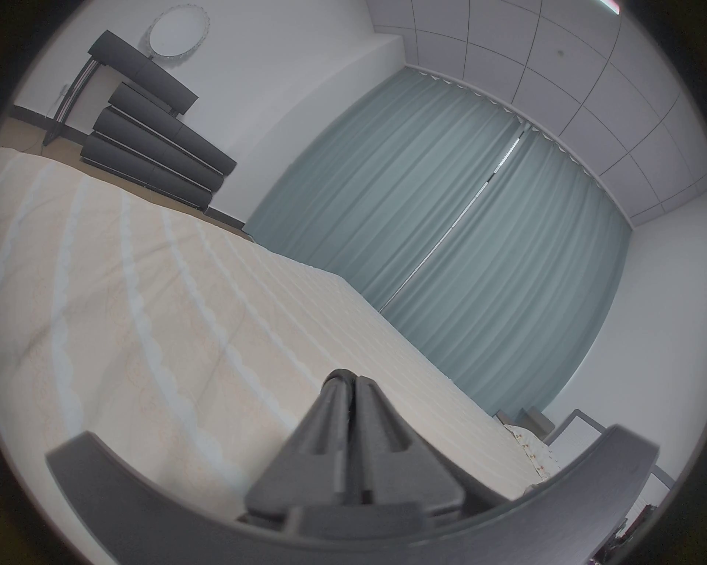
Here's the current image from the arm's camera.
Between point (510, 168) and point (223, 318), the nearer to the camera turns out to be point (223, 318).
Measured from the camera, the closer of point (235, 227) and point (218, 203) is point (218, 203).
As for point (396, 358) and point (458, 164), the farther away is point (458, 164).
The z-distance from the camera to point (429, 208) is 1.35 meters.
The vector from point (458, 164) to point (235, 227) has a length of 2.17 meters.
